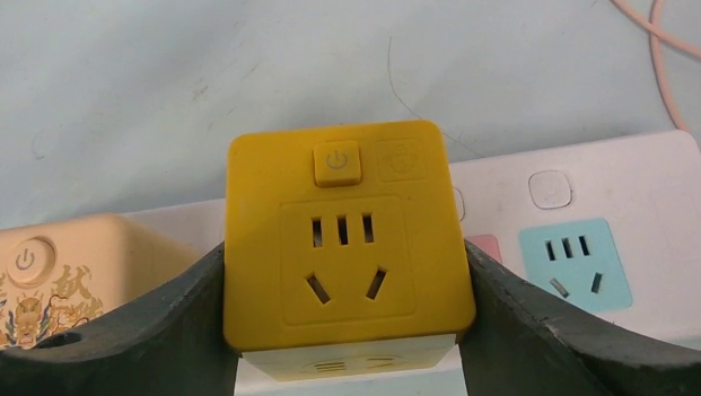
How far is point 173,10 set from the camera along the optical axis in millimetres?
284

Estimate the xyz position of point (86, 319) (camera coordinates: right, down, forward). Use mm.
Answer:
(-72, 33, 131)

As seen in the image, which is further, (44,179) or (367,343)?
(44,179)

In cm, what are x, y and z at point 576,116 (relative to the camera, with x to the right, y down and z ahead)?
(10.7, -3.9, 23.0)

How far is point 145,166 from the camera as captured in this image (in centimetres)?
24.9

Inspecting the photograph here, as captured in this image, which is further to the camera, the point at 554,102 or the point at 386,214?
the point at 554,102

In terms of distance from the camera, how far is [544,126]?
230 millimetres

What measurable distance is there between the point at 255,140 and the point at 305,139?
13 mm

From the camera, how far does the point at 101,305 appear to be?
13.2cm

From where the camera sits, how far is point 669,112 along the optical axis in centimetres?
22.5

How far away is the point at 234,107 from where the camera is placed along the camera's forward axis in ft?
0.835

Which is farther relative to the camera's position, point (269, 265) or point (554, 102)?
point (554, 102)

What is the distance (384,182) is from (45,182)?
21.3 cm

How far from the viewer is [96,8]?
29.2 cm

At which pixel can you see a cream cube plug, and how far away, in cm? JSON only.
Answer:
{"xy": [50, 273], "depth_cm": 13.7}

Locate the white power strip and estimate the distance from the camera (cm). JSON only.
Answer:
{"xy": [614, 263], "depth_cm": 17.6}

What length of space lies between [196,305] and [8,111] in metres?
0.250

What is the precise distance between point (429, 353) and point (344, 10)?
0.203 m

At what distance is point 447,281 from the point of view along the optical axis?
0.113 meters

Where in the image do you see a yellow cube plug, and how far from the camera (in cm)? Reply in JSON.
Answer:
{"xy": [344, 240], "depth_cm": 11.8}
